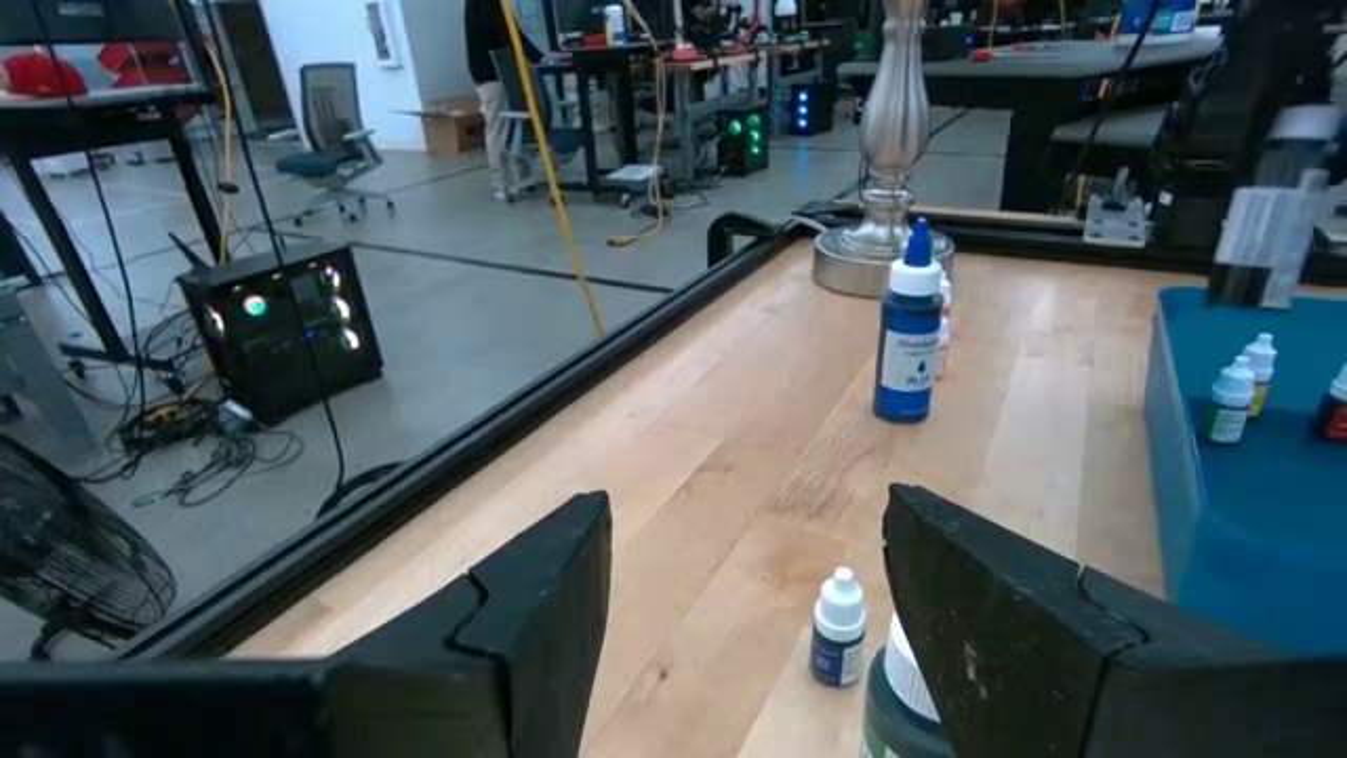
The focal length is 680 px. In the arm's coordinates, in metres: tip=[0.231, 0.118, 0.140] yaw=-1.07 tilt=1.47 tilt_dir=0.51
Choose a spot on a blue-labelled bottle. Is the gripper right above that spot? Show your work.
Blue-labelled bottle: at (910, 323)
Where the gripper would land: below the image
Error right in the image ≈ 0.116 m
Error up in the image ≈ 0.272 m
Image right, in the arm's axes = (cos(yaw), sin(yaw)) = (cos(-1.07), sin(-1.07)) = (0.480, -0.877)
Image up, in the arm's axes = (-sin(yaw), cos(yaw)) = (0.877, 0.480)
Move = error right · image right + error up · image up = 0.116 · (0.480, -0.877) + 0.272 · (0.877, 0.480) = (0.294, 0.029) m
New position = tip + move = (0.231, 0.118) + (0.294, 0.029) = (0.525, 0.147) m
Distance to move = √(0.294² + 0.029²) = 0.295 m
Lined up (within 0.02 m)? 0.295 ≥ 0.02, so no
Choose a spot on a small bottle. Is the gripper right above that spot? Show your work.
Small bottle: at (838, 609)
Where the gripper would land: below the image
Error right in the image ≈ 0.039 m
Error up in the image ≈ 0.087 m
Image right, in the arm's axes = (cos(yaw), sin(yaw)) = (cos(-1.07), sin(-1.07)) = (0.480, -0.877)
Image up, in the arm's axes = (-sin(yaw), cos(yaw)) = (0.877, 0.480)
Move = error right · image right + error up · image up = 0.039 · (0.480, -0.877) + 0.087 · (0.877, 0.480) = (0.095, 0.008) m
New position = tip + move = (0.231, 0.118) + (0.095, 0.008) = (0.326, 0.126) m
Distance to move = √(0.095² + 0.008²) = 0.095 m
Lined up (within 0.02 m)? 0.095 ≥ 0.02, so no
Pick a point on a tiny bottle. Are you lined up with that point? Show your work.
Tiny bottle: at (1259, 354)
Where the gripper would land: below the image
Error right in the image ≈ 0.298 m
Error up in the image ≈ 0.246 m
Image right, in the arm's axes = (cos(yaw), sin(yaw)) = (cos(-1.07), sin(-1.07)) = (0.480, -0.877)
Image up, in the arm's axes = (-sin(yaw), cos(yaw)) = (0.877, 0.480)
Move = error right · image right + error up · image up = 0.298 · (0.480, -0.877) + 0.246 · (0.877, 0.480) = (0.359, -0.143) m
New position = tip + move = (0.231, 0.118) + (0.359, -0.143) = (0.590, -0.025) m
Distance to move = √(0.359² + (-0.143)²) = 0.386 m
Lined up (within 0.02 m)? 0.386 ≥ 0.02, so no
